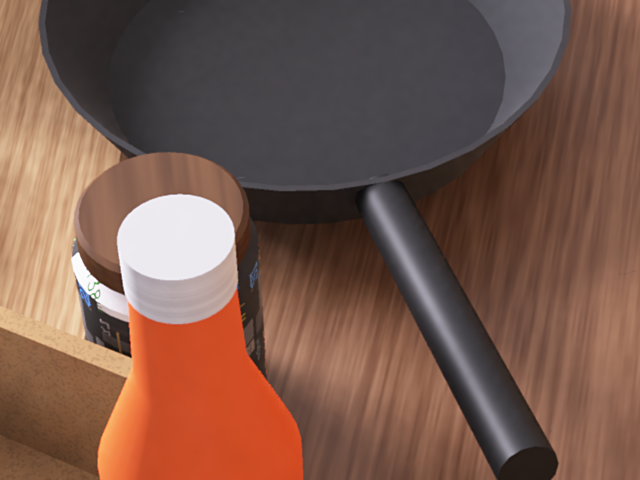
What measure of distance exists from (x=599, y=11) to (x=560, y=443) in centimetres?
26.3

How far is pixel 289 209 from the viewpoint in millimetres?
758

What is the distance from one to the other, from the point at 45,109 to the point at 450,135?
18.8cm

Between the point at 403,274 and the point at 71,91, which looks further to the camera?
the point at 71,91

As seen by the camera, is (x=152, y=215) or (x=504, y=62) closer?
(x=152, y=215)

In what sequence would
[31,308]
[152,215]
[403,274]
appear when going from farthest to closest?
1. [31,308]
2. [403,274]
3. [152,215]

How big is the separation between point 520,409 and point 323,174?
0.678ft

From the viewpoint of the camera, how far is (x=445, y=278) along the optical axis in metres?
0.682

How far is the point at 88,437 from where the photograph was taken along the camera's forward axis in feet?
2.200

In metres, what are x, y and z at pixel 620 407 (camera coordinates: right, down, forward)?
(0.119, 0.066, 0.710)

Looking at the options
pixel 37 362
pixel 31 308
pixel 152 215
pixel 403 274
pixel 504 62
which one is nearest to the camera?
pixel 152 215

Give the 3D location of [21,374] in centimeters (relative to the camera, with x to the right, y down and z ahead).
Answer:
(-11.0, 5.0, 66.2)

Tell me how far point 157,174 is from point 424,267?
11.1cm

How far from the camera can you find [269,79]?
83.9 cm

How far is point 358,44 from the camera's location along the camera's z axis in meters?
0.855

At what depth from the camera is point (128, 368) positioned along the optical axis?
0.631 m

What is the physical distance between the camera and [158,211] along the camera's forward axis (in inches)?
18.37

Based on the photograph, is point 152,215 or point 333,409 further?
point 333,409

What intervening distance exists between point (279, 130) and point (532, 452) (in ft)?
0.847

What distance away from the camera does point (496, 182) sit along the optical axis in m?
0.796

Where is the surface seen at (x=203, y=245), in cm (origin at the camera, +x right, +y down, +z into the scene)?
(-3.0, 0.1, 45.8)

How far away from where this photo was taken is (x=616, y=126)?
0.819 metres

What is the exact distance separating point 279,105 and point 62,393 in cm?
22.0
